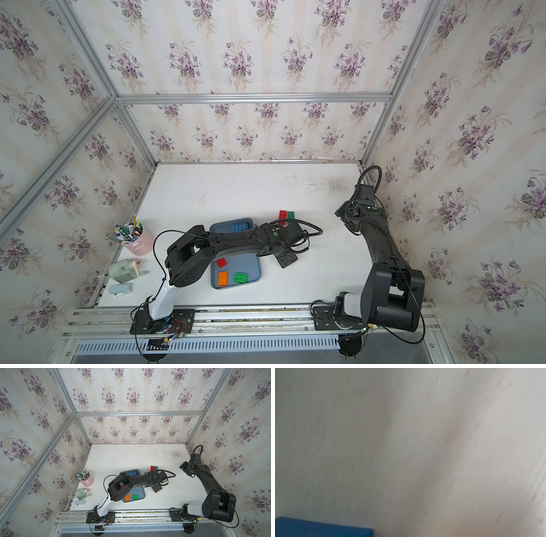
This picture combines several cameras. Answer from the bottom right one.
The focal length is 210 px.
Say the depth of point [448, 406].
8.8 centimeters

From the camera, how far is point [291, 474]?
11.3 centimeters

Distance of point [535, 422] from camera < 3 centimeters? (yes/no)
no

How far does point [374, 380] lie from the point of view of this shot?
9.6 centimeters

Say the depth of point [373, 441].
10.0 centimeters

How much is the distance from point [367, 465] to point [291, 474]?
3.8 centimeters

